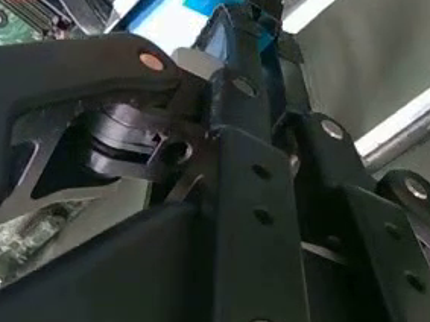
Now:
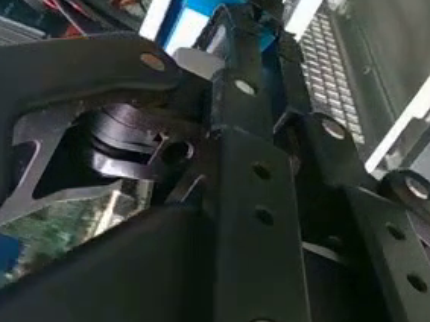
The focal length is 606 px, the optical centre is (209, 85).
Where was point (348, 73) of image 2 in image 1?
hidden
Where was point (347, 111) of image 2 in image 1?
hidden
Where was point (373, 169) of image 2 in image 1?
hidden
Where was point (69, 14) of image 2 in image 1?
out of view
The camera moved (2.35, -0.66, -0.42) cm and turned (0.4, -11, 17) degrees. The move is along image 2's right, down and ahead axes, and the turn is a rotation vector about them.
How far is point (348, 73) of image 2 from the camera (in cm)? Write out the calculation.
Match in image 1: hidden, so can't triangulate
Depth by eye ~ 27.1 cm
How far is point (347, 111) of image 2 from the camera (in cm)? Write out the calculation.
Match in image 1: hidden, so can't triangulate
Depth by eye ~ 24.3 cm
